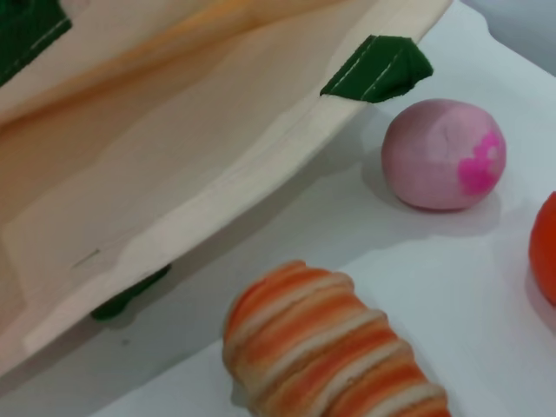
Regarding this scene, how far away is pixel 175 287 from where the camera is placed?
26.6cm

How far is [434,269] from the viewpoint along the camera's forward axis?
268 millimetres

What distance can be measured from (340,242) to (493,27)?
1.120 feet

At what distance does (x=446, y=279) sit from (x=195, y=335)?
126 millimetres

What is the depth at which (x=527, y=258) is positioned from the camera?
270 mm

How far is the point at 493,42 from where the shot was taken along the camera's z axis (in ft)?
1.45

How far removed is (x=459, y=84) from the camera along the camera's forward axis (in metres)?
0.39

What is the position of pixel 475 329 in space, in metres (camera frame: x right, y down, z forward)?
(0.088, 0.055, 0.242)

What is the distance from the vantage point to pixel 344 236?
28.6 centimetres

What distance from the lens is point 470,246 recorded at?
278 mm

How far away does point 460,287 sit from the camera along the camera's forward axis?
25.9 centimetres

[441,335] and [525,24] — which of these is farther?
[525,24]

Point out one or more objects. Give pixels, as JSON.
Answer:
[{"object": "striped loaf", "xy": [339, 348]}]

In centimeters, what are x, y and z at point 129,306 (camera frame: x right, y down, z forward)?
(-7.6, 4.8, 26.0)

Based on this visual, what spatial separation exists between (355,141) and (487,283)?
0.429ft

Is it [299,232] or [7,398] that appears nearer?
[7,398]

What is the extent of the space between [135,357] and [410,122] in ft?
0.58

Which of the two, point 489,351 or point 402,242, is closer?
point 489,351
